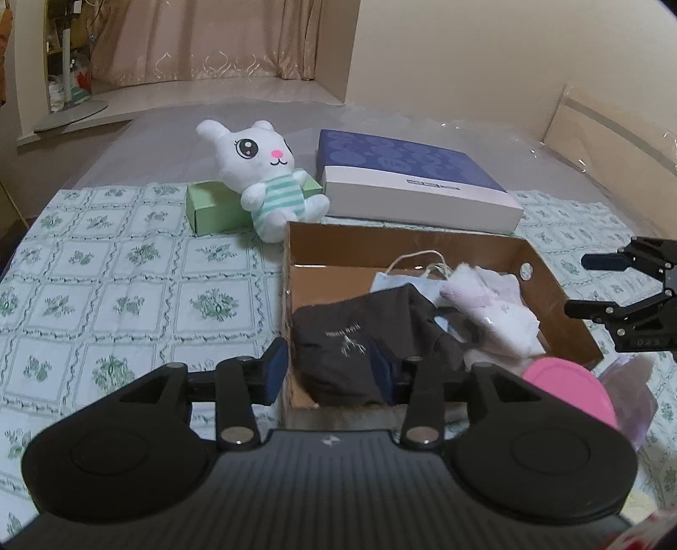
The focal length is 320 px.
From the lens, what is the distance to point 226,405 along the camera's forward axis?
0.073m

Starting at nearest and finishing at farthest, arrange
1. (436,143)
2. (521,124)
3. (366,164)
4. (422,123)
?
(366,164) < (436,143) < (422,123) < (521,124)

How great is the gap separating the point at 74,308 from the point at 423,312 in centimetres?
38.2

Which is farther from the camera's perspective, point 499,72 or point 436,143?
point 499,72

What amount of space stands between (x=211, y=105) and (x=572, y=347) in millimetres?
1144

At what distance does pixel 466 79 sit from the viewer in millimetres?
1146

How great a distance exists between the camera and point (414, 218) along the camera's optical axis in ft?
1.592

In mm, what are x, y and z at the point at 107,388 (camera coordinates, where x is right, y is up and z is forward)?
(-201, -109, 217)

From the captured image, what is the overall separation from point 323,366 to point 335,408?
0.185ft

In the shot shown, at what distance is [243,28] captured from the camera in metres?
1.383

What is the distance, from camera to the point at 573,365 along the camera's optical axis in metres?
0.151

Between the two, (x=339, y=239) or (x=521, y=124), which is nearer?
(x=339, y=239)

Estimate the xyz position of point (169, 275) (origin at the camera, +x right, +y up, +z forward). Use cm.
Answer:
(-18.8, -0.9, 33.7)

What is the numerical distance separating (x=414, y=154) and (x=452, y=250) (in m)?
0.294

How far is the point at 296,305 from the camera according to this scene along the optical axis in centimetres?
33.4

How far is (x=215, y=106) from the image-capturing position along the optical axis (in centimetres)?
91.2

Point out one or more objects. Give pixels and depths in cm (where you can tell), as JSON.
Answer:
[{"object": "large blue-and-white flat box", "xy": [406, 186], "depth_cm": 46.2}, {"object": "dark grey cloth", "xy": [360, 343], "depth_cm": 26.9}, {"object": "pink-lidded cup", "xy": [567, 389], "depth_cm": 13.7}, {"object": "white plush bunny", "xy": [262, 178], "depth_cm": 36.2}, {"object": "brown cardboard box", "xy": [292, 271]}, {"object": "green box", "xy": [212, 207], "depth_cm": 38.8}]

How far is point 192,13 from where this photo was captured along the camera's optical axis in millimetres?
1218
